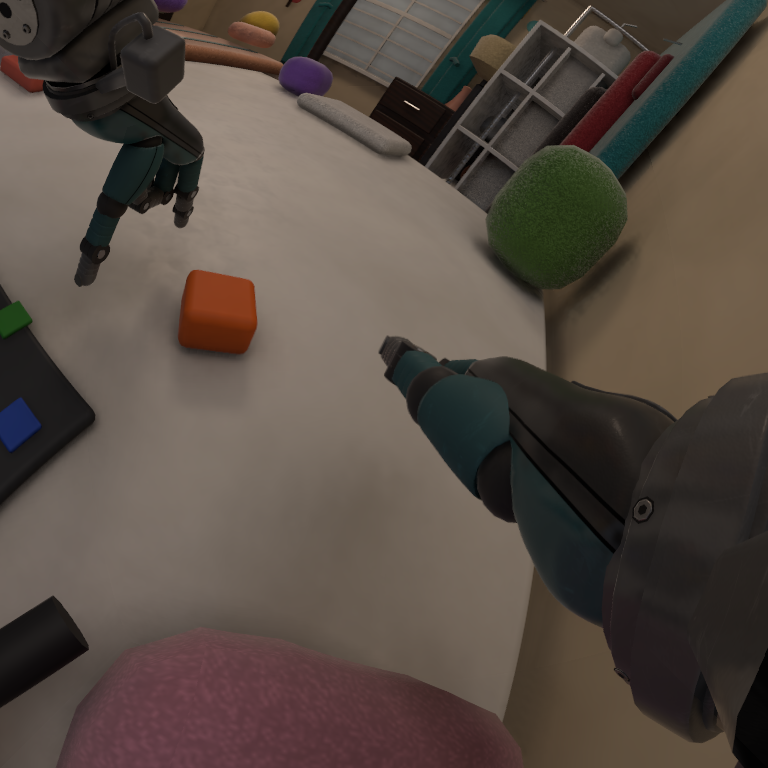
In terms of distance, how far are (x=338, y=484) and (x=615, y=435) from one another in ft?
0.781

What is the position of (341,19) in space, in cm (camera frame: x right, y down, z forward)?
(-34.2, -293.0, 203.8)

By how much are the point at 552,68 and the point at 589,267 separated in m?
1.690

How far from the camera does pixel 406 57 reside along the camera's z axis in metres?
3.014

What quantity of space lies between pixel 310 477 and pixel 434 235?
25.41 inches

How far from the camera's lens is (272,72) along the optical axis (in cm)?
220.4

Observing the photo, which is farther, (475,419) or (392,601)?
(392,601)

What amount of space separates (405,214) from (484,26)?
3.715 m

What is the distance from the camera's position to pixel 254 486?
0.238 metres

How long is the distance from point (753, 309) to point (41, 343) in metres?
0.695

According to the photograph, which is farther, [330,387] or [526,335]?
[526,335]

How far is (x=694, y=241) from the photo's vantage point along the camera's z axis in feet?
1.597

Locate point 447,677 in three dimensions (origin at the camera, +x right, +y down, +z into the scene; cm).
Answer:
(4.6, 21.0, 21.3)

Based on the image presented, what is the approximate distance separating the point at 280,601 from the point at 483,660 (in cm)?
16.7

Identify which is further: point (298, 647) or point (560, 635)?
point (560, 635)

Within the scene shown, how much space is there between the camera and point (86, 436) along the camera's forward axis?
0.187 meters

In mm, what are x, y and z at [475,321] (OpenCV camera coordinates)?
(146, -100, 589)

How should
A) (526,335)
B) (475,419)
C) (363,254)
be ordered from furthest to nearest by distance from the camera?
1. (526,335)
2. (363,254)
3. (475,419)

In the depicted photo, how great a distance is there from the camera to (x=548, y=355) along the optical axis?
32.37 inches

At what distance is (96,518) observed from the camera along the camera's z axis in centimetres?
16.5

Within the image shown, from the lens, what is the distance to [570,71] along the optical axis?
1520mm

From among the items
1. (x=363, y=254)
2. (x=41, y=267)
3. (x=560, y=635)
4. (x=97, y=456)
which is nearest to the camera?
(x=97, y=456)

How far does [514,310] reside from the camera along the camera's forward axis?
73.7cm
